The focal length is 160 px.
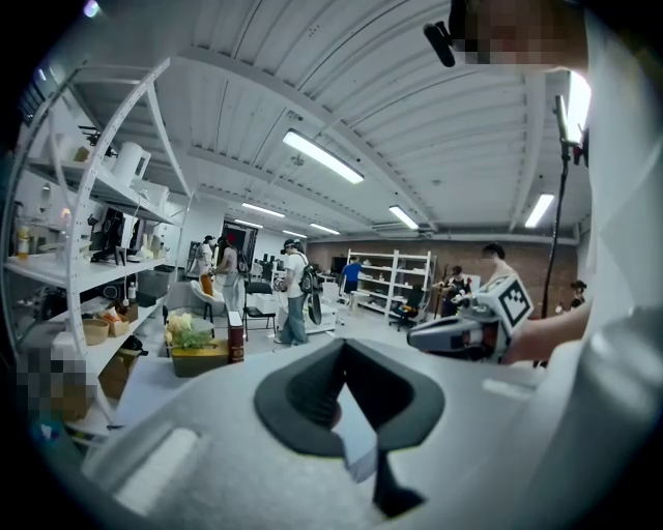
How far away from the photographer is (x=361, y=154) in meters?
1.73

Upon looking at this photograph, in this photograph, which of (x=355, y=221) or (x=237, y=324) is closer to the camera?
(x=237, y=324)

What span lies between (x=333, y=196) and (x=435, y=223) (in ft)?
8.91

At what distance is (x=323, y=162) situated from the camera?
175.3cm

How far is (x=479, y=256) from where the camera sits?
3187mm

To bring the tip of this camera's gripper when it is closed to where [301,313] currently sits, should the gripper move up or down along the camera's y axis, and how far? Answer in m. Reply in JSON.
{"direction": "down", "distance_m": 0.609}

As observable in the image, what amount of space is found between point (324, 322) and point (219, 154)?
3.68m

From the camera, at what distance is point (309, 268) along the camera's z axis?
6.414ft

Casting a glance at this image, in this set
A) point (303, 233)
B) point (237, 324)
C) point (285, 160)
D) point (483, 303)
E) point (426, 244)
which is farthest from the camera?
point (303, 233)

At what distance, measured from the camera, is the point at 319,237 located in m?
5.51

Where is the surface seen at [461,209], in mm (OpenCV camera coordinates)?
(2636, -1167, 2794)

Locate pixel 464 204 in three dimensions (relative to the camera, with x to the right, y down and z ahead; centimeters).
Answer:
(253.4, -119.9, 257.3)

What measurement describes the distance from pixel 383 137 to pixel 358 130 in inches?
12.51

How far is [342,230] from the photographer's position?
5166 millimetres

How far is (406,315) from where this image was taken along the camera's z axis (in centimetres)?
348.9

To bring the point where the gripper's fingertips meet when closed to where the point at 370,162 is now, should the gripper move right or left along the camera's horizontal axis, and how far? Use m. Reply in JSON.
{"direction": "right", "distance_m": 0.394}

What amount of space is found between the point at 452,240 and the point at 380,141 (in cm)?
341.0

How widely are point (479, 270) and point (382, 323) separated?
2.79m

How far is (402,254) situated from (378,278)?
107.3cm

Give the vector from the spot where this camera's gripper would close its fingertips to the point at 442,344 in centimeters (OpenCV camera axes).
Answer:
(13.5, 5.9, 7.0)

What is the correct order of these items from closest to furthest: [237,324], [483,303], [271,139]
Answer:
[483,303], [237,324], [271,139]

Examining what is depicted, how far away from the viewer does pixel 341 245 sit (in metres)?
5.86

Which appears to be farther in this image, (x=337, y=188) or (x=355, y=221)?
(x=355, y=221)

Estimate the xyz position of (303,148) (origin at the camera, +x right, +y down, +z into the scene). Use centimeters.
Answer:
(-42.5, -132.2, 153.6)

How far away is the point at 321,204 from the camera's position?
358.5 centimetres

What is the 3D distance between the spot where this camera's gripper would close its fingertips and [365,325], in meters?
3.69
